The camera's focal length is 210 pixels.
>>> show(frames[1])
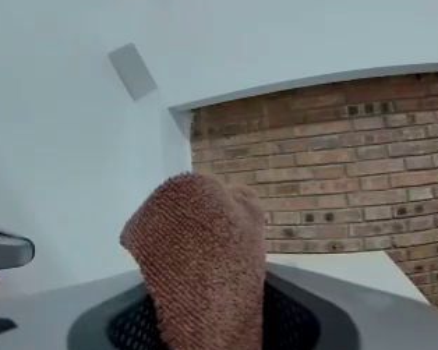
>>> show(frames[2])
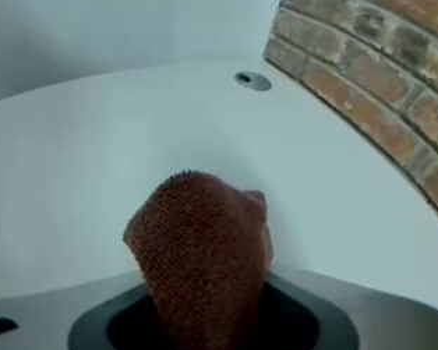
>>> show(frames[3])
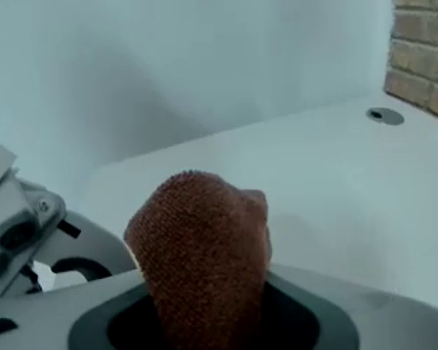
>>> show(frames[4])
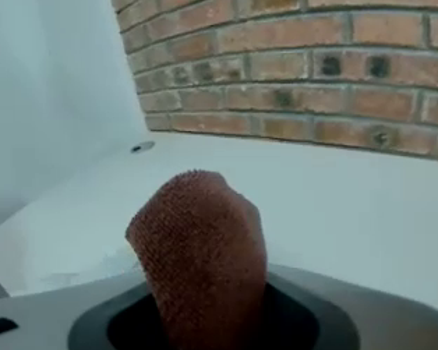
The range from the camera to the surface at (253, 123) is 44.5cm.
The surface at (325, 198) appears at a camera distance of 28.1cm.
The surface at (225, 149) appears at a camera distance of 44.9cm.
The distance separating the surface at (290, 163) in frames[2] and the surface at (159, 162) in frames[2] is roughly 15.0cm.
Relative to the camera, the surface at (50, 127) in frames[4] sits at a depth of 42.0cm.
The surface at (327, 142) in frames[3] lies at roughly 29.3cm from the camera.
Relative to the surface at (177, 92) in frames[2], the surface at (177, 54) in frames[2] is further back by 5.2cm.
